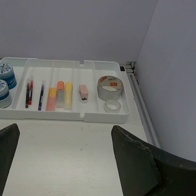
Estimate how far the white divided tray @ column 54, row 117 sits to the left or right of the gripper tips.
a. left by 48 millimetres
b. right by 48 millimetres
a
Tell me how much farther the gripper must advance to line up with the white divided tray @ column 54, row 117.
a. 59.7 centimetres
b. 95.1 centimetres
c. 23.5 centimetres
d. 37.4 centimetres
c
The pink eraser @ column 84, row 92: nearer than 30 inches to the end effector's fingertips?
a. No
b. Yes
b
